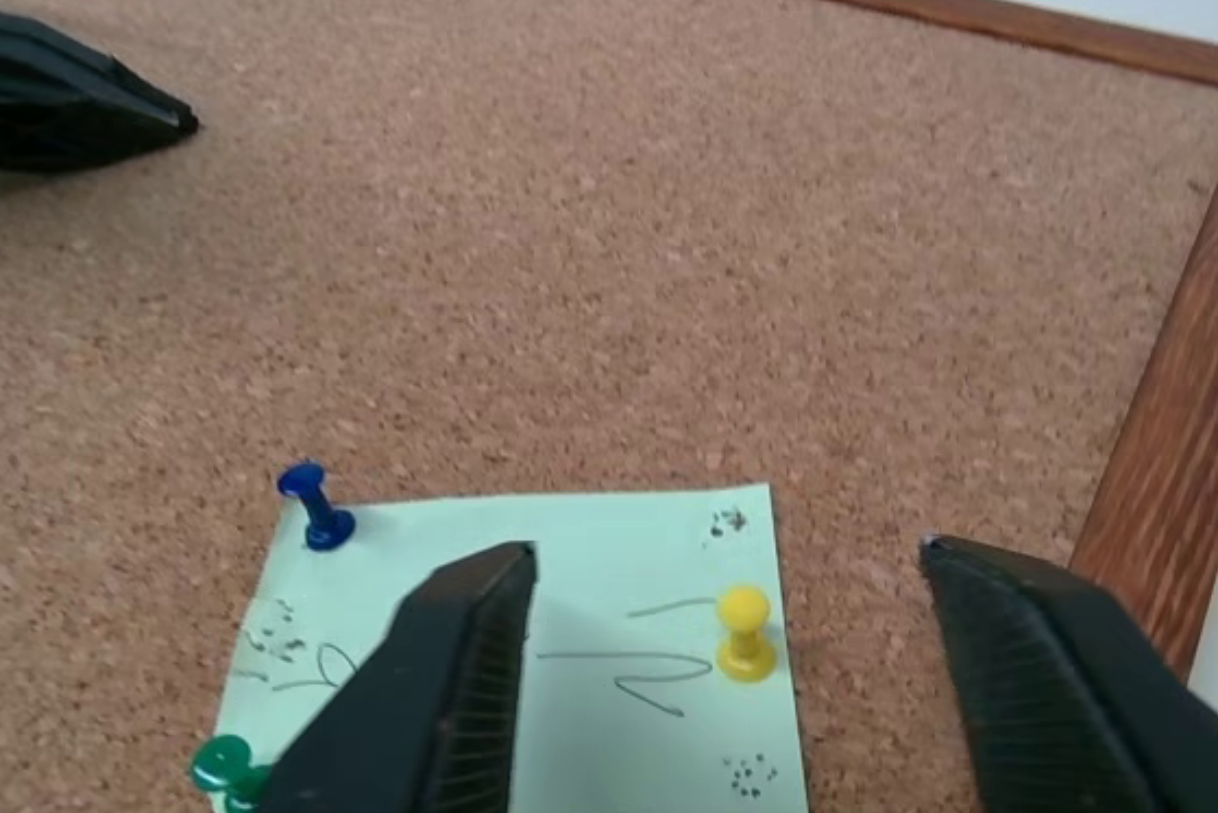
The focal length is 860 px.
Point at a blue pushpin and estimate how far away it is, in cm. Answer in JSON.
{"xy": [312, 508], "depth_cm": 12.5}
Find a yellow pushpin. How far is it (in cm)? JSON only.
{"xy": [739, 633], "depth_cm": 10.9}
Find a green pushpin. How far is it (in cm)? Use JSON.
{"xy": [223, 770], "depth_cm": 9.7}
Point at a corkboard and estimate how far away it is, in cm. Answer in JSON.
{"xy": [678, 249], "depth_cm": 17.0}
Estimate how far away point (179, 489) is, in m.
0.14
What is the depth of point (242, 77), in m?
0.22
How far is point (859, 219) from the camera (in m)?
0.17
